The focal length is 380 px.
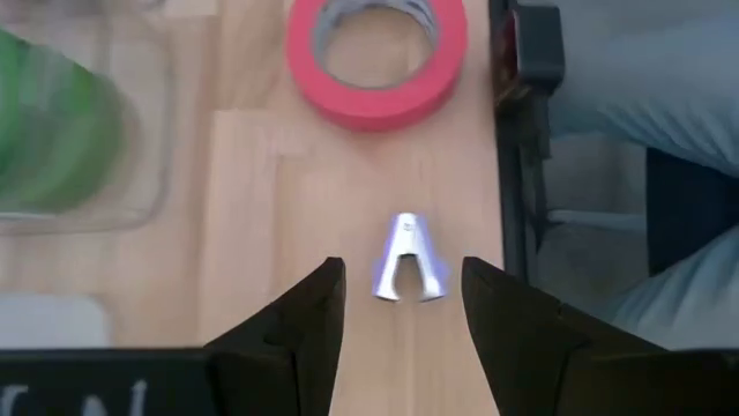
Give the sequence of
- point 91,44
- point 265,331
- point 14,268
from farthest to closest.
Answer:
1. point 91,44
2. point 14,268
3. point 265,331

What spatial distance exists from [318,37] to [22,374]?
0.251 metres

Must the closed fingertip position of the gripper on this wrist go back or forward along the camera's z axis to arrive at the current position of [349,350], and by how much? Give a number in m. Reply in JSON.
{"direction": "forward", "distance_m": 0.123}

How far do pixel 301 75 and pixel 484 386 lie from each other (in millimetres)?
223

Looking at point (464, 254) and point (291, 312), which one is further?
point (464, 254)

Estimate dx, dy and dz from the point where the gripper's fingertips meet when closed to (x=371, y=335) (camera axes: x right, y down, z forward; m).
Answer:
(-0.011, 0.059, 0.124)

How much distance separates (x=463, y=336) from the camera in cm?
22.9

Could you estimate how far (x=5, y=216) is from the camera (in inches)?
9.62

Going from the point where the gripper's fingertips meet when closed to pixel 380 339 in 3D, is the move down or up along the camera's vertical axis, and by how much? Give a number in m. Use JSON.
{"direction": "down", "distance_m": 0.060}

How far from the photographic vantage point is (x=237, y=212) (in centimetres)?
25.2

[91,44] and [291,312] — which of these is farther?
[91,44]

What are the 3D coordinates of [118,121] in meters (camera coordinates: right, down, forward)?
(-0.182, -0.064, 0.266)

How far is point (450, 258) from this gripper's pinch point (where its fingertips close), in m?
0.133

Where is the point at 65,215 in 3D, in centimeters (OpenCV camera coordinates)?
(-21.8, 0.3, 26.2)

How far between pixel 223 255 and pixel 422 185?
0.140 metres

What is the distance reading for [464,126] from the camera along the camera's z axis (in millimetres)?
249

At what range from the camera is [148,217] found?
257mm

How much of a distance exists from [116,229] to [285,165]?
127mm

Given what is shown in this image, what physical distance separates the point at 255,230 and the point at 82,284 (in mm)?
126

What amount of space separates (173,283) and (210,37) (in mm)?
180

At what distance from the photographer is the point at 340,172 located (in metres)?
0.251

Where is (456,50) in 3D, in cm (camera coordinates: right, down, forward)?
(5.2, -9.9, 22.9)

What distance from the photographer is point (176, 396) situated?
3.6 cm

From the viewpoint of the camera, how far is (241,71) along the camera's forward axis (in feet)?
0.884

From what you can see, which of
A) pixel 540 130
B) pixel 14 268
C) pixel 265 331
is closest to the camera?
pixel 265 331

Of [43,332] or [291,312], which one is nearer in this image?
[291,312]

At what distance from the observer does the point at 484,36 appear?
0.259 m
